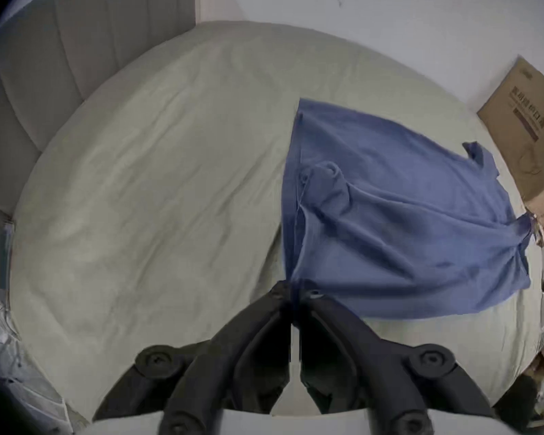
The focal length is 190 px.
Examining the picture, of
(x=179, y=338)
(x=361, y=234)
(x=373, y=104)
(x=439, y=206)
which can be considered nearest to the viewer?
(x=179, y=338)

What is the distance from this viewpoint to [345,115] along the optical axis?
0.889 ft

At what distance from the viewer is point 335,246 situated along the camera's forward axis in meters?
0.185

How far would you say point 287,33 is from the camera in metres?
0.467

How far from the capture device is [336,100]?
0.295 meters

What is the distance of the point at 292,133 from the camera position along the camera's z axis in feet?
0.798

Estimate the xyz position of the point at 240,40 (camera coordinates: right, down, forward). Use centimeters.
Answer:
(-11.2, -51.1, 40.3)

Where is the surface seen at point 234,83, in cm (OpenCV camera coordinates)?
(-7.3, -23.5, 28.8)

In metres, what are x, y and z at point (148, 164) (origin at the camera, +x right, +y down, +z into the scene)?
(-0.158, -0.063, 0.209)

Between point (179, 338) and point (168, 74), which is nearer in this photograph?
point (179, 338)

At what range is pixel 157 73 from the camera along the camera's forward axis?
30.5 centimetres

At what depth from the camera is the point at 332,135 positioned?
0.800 ft

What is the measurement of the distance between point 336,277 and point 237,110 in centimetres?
25.7

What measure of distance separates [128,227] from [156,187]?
0.055 meters

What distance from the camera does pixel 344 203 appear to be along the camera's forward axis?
19.9cm

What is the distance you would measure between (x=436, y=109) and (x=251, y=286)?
667 mm

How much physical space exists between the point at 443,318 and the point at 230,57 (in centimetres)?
62.0

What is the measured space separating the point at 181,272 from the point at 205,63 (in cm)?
42.1

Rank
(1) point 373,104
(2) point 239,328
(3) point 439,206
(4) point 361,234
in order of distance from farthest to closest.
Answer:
(1) point 373,104 → (3) point 439,206 → (4) point 361,234 → (2) point 239,328

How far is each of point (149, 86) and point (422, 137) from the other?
1.777ft

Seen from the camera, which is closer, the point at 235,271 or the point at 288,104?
the point at 235,271

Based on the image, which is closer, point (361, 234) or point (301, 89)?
point (361, 234)

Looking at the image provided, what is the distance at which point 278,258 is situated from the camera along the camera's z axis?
179 millimetres
